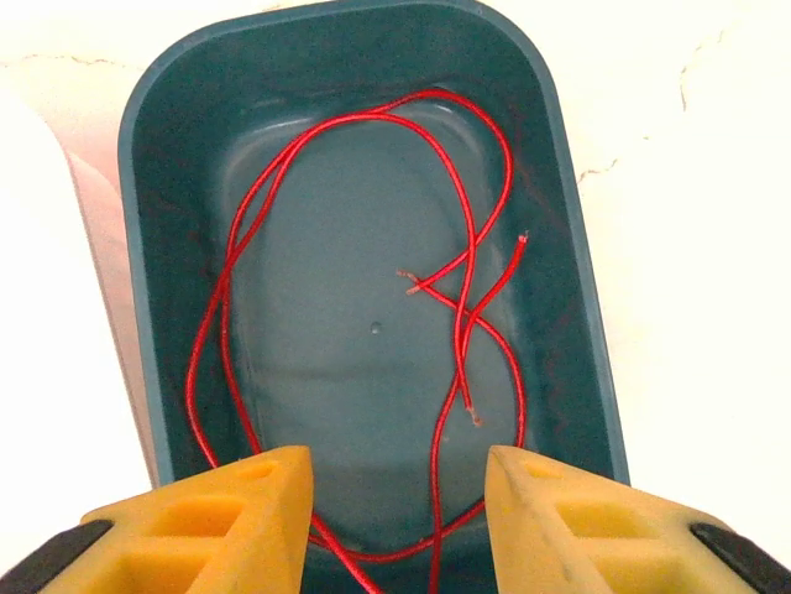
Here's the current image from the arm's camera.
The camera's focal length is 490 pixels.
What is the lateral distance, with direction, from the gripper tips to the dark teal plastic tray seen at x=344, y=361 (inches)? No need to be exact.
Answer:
1 in to the left
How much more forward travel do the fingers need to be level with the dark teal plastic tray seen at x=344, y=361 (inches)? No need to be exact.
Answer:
5 in
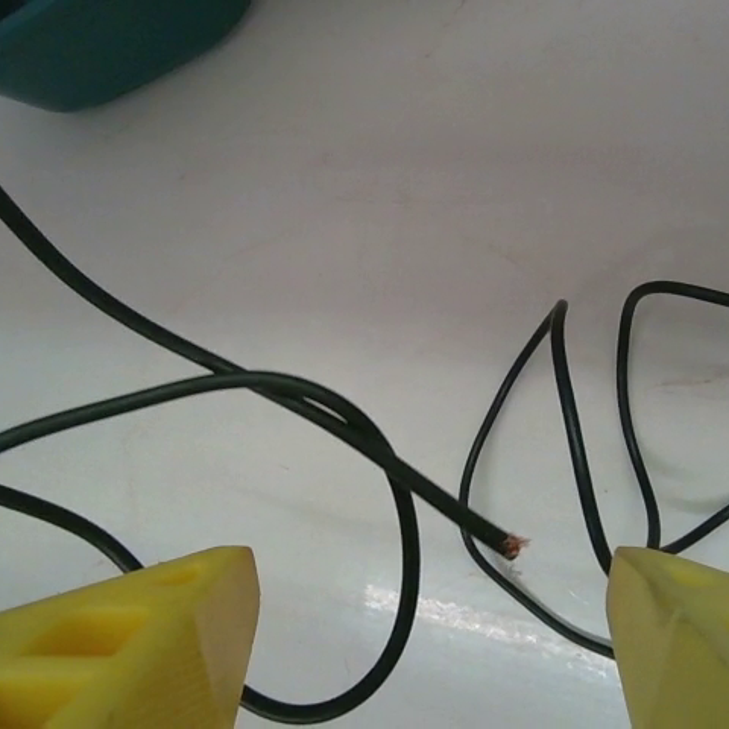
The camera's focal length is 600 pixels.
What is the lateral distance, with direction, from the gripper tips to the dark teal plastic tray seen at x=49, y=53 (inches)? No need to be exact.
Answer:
5 in to the left
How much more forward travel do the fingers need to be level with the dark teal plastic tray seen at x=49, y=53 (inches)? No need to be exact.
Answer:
7 in
